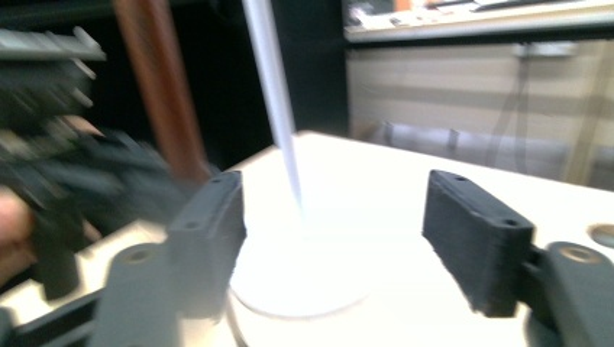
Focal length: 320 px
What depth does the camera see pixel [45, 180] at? about 0.140 m
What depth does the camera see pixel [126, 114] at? about 0.962 m
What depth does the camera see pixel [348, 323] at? about 0.298 m
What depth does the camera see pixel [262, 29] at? about 0.277 m
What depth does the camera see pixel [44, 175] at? about 0.143 m
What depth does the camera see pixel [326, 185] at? about 0.521 m
